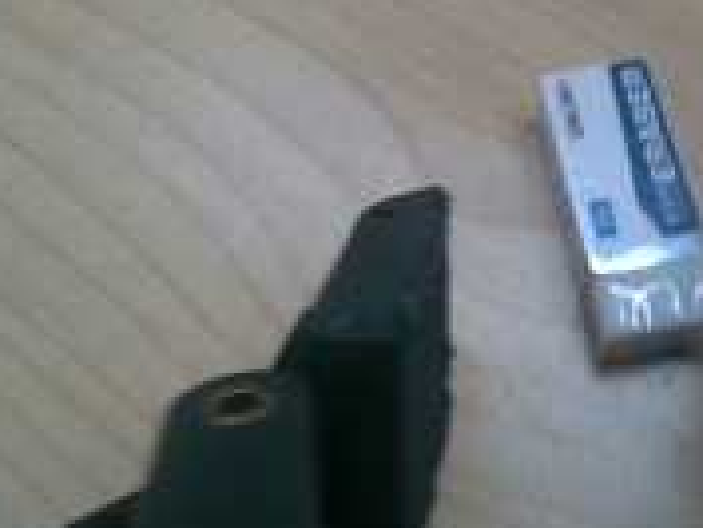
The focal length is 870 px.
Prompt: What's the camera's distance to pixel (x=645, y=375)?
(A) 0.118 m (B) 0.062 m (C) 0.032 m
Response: A

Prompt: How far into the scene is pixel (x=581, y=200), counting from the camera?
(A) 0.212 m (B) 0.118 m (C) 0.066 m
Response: B

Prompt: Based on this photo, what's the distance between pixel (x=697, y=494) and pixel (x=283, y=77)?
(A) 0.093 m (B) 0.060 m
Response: A

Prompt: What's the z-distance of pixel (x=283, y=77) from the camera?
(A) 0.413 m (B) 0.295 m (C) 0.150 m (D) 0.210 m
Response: C

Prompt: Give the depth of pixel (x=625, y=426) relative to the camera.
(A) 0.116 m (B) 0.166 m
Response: A

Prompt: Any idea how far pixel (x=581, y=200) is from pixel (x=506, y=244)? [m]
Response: 0.016 m

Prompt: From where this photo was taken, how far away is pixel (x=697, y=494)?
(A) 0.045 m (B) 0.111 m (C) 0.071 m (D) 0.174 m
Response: B

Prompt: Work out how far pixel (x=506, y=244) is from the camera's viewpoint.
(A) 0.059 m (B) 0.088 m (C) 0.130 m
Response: C

